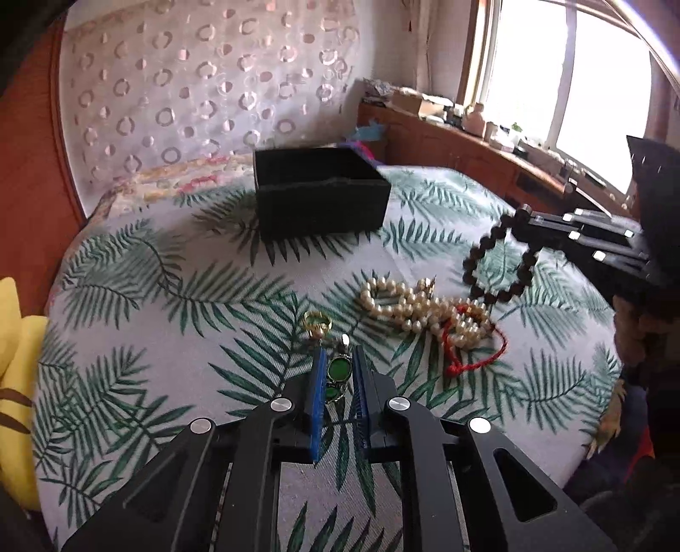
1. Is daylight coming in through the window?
Yes, bright daylight.
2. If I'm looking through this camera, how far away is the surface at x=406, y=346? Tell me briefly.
Approximately 176 mm.
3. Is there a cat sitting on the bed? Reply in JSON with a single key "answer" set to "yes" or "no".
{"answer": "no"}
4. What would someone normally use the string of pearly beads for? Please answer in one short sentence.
It is normally worn as jewelry.
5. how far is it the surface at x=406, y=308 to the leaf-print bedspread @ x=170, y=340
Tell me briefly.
Looks like 174 mm.
